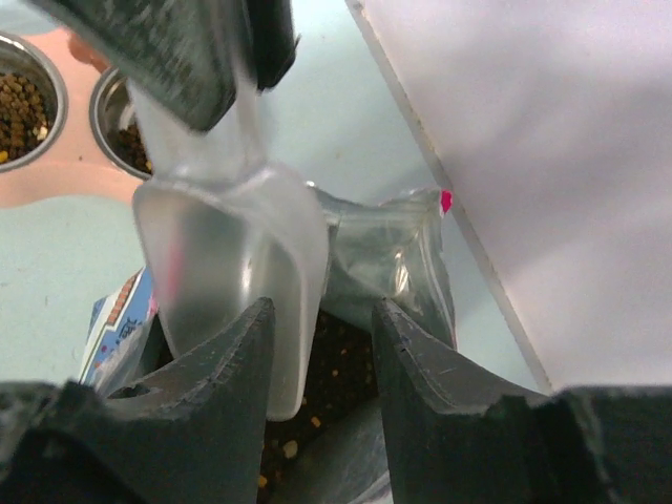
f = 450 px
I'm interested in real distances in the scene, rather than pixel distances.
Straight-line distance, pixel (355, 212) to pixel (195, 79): 18.1 centimetres.
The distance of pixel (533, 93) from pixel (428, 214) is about 28.9 centimetres.
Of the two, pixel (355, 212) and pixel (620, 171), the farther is pixel (620, 171).
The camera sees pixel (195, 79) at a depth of 7.5 centimetres.
